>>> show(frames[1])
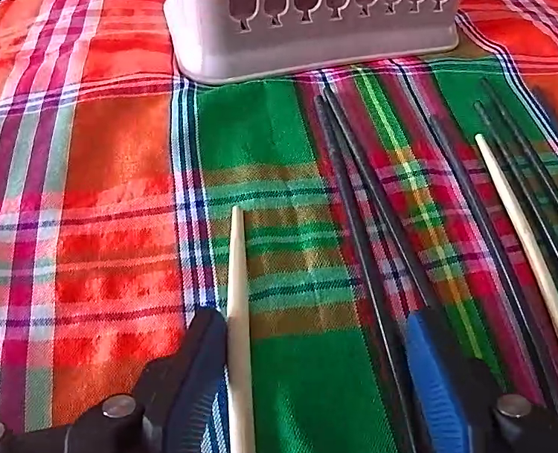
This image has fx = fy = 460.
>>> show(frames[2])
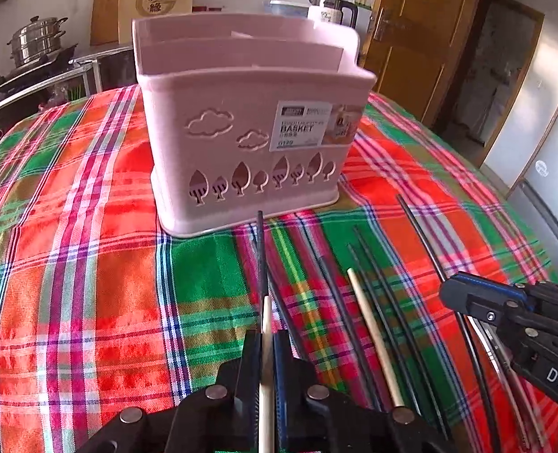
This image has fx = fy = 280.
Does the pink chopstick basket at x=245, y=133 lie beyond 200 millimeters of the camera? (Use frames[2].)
No
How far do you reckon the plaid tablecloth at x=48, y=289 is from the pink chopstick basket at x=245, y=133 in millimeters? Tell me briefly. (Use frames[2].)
Around 160 millimeters, point to point.
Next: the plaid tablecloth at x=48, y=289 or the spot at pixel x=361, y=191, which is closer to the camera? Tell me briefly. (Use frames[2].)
Going with the plaid tablecloth at x=48, y=289.
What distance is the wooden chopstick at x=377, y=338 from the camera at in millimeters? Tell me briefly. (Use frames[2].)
144 millimeters.
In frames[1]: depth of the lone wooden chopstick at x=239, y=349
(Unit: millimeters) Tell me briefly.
Around 121 millimeters.
